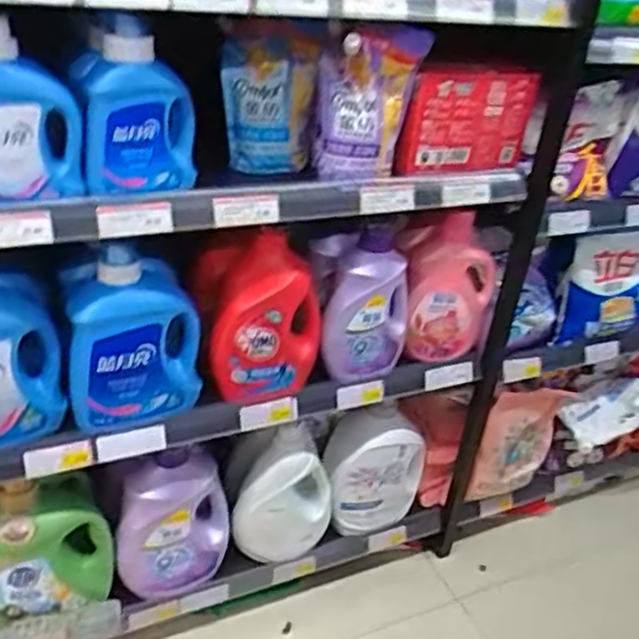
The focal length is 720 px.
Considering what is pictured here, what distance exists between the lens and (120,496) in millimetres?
1280

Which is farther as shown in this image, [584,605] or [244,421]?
[584,605]

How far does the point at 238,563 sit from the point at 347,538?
25.7 cm

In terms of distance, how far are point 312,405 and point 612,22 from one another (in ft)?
2.578

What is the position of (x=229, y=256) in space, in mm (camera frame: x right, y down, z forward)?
(-157, -110, 1253)

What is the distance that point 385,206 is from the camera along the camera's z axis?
1131 mm

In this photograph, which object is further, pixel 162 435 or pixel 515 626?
pixel 515 626

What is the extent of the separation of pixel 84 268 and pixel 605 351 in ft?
3.523

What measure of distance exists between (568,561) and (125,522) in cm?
103.1

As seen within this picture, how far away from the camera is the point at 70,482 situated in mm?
1310

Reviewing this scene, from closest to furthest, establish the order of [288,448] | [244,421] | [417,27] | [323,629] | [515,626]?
[417,27] → [244,421] → [288,448] → [323,629] → [515,626]

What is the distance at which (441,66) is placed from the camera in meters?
1.112

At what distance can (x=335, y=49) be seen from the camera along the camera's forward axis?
1042mm

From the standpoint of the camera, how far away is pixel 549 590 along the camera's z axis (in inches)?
65.77

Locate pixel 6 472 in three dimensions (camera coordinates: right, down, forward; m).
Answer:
(-0.459, 0.224, 1.052)

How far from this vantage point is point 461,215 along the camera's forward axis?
126.7 centimetres

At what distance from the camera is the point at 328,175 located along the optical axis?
1.097m

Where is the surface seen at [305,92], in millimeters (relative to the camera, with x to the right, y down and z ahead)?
(-22, -355, 1127)

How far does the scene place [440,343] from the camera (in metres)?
1.358

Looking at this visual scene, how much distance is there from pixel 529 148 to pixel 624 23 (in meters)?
0.247

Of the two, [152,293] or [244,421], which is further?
[244,421]

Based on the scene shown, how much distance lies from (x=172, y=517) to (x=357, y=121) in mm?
745

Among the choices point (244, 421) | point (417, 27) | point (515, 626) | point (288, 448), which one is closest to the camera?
point (417, 27)
